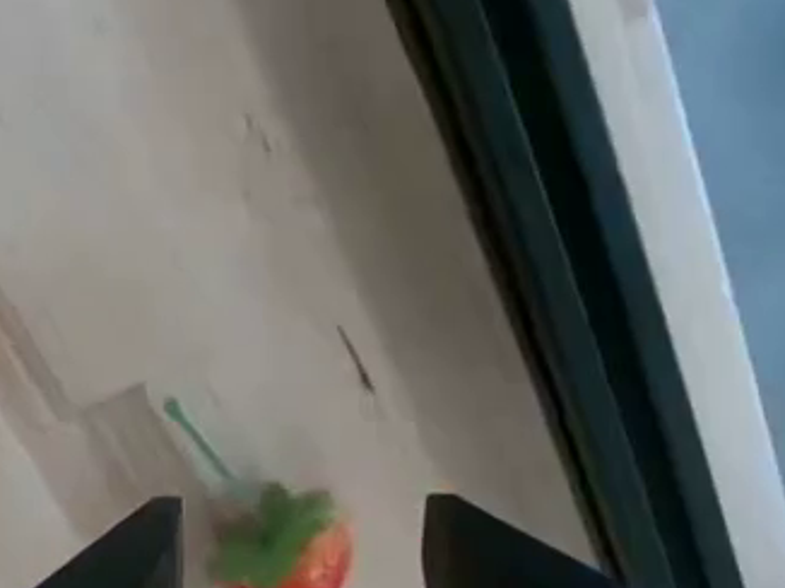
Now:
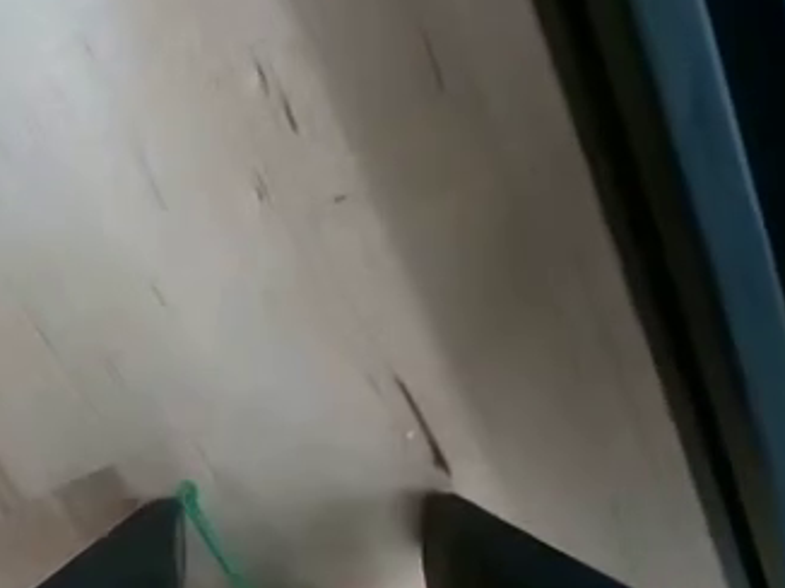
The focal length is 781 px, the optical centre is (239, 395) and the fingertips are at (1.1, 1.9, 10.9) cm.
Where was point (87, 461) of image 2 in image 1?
[124, 379]
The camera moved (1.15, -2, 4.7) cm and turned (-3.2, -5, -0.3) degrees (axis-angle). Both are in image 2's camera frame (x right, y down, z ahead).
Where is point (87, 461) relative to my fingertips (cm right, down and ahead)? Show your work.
Match in image 1: (124, 379)
Lens distortion: small
Corrected for the turn = (124, 379) rotated by (3.2, 5, 0.3) degrees = (193, 335)
Shift in y = 335 - 461 = -126 px
Pixels from centre = 335 - 395 = -60 px
Depth = (focal length × move down - pixels from centre × move ahead) / shift = (781 × (-2) - (-60) × 4.7) / (-126) = (-1562 - (-282)) / (-126) = -1280 / (-126) = 10.2 cm
Right of the camera = (x - centre x) × depth / focal length = (87 - 239) × 10.2 / 781 = -2.0 cm
Down from the camera = (y - centre y) × depth / focal length = (461 - 395) × 10.2 / 781 = 0.9 cm
Offset = (right, down, depth) - fingertips = (-2.0, 0.9, 10.2) - (1.1, 1.9, 10.9) = (-3.1, -1.0, -0.7) cm
Between the fingers? maybe
